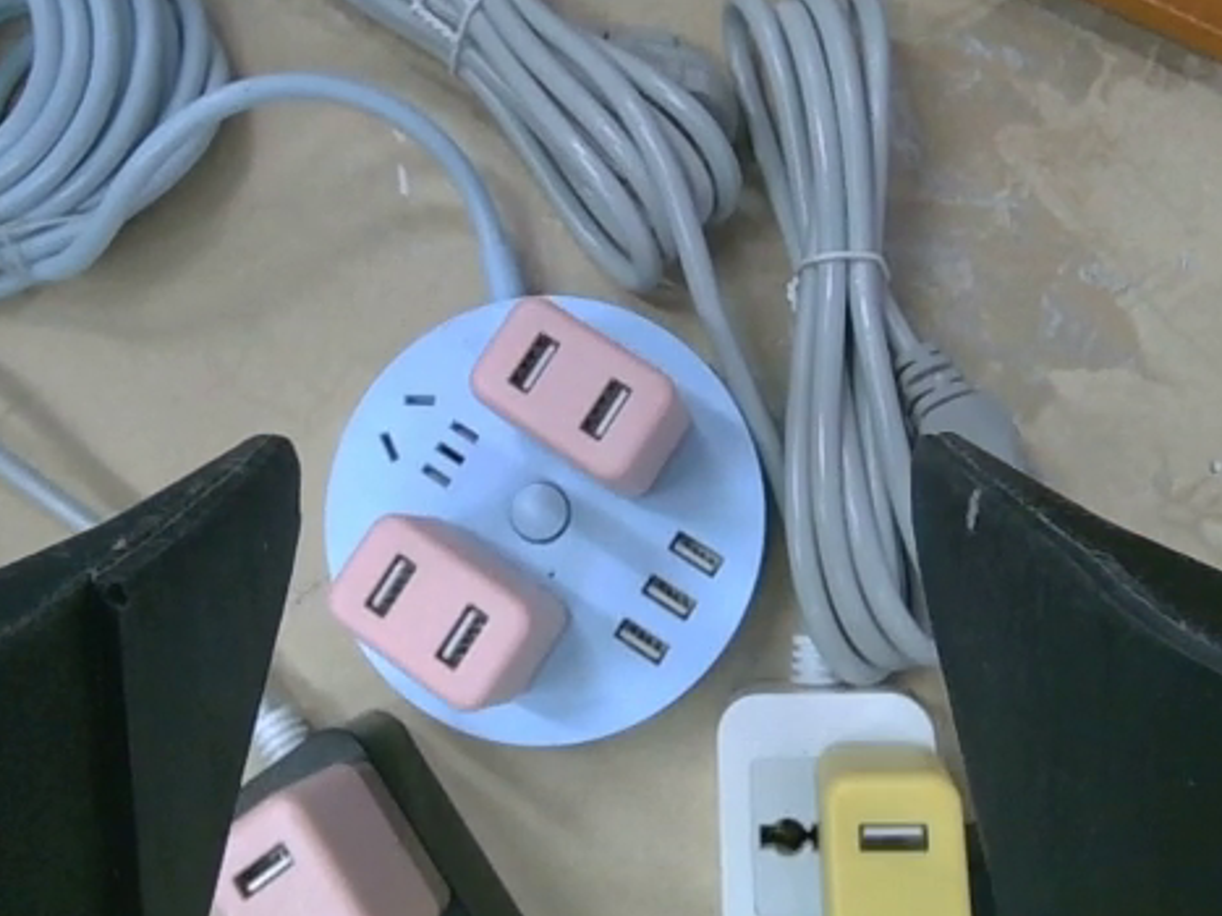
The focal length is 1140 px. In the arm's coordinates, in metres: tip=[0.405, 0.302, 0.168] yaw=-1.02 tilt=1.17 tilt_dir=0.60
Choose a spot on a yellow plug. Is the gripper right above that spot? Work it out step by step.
Yellow plug: pixel (890, 804)
Spot straight below the gripper: (676, 543)
Error right in the image: about 0.042 m
Error up in the image: about -0.052 m
Image right, in the arm's axes = (cos(yaw), sin(yaw)) = (cos(-1.02), sin(-1.02)) = (0.523, -0.852)
Image up, in the arm's axes = (-sin(yaw), cos(yaw)) = (0.852, 0.523)
Move = error right * image right + error up * image up = 0.042 * (0.523, -0.852) + (-0.052) * (0.852, 0.523) = (-0.022, -0.063) m
New position = tip + move = (0.405, 0.302) + (-0.022, -0.063) = (0.383, 0.239) m
Distance to move = sqrt((-0.022)^2 + (-0.063)^2) = 0.067 m
Lined up (within 0.02 m)? 0.067 >= 0.02, so no
